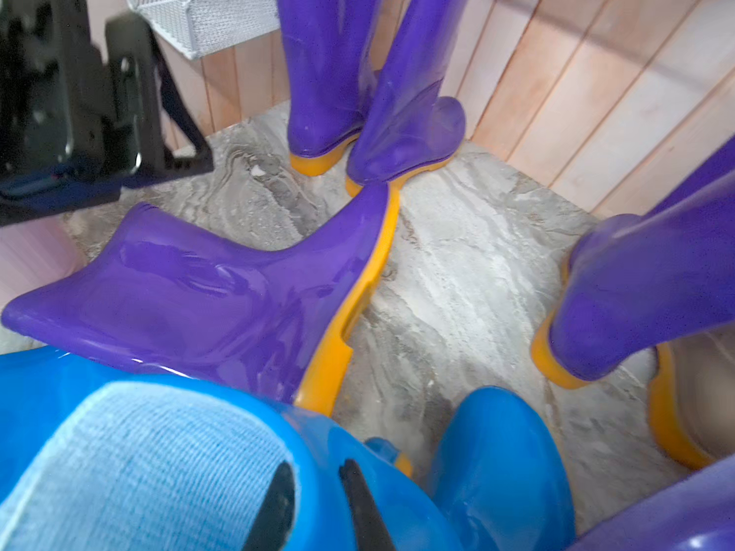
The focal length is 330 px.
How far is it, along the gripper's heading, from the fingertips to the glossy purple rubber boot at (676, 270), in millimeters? 140
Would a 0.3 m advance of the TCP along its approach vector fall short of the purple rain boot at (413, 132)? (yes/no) yes
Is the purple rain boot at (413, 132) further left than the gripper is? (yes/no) no
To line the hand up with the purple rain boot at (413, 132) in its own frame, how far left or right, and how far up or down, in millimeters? right by 106; up by 71
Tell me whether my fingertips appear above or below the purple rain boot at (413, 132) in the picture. below
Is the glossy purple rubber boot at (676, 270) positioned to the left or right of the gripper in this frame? right
